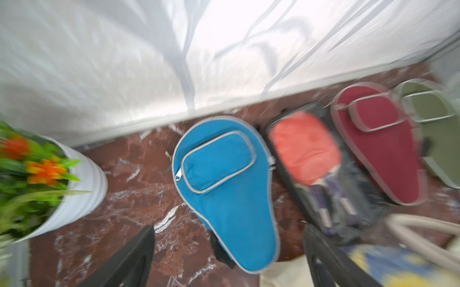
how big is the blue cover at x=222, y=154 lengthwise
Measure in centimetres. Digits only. 27.2
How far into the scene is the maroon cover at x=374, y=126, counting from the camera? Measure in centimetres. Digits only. 37.6
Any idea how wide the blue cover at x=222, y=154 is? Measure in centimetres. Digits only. 18.1
